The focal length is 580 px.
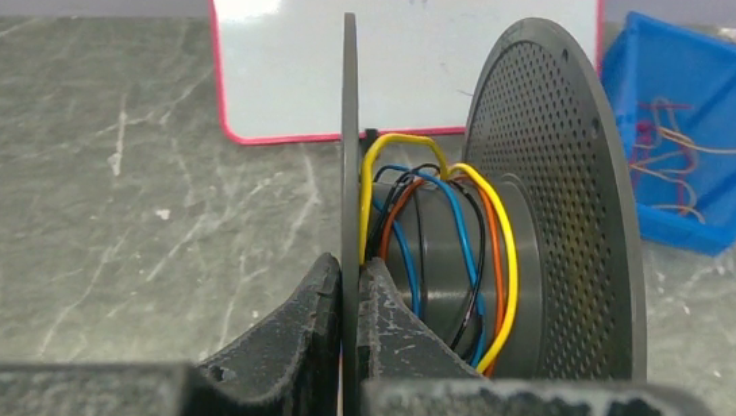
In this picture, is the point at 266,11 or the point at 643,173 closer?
the point at 266,11

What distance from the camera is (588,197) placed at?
0.516ft

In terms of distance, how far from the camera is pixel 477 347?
18.3 cm

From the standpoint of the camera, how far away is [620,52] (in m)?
0.65

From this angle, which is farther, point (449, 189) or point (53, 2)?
point (53, 2)

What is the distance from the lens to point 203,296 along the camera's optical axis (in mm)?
531

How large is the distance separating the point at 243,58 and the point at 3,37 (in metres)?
0.29

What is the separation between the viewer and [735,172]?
23.65 inches

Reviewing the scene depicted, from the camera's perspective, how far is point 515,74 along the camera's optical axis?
0.671 feet

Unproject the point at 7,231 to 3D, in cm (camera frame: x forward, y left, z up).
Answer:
(53.4, 32.8, -2.1)

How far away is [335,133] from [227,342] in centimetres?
23.9

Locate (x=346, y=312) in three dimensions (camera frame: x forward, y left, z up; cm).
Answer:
(11.6, 0.4, -2.1)

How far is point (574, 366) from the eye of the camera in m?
0.16

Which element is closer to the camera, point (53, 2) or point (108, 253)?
point (108, 253)

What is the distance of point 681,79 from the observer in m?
0.70

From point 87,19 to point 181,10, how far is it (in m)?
0.11

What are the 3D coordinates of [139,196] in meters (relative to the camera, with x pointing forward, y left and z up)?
(0.572, 0.222, 0.011)

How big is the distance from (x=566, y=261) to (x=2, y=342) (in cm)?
49.0

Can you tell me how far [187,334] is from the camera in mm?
511

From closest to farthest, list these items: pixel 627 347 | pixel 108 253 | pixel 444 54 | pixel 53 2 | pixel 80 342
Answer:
1. pixel 627 347
2. pixel 80 342
3. pixel 108 253
4. pixel 444 54
5. pixel 53 2

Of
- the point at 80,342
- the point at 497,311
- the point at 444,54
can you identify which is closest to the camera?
the point at 497,311

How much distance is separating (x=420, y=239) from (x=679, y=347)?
0.51m

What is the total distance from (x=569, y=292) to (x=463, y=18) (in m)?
0.50
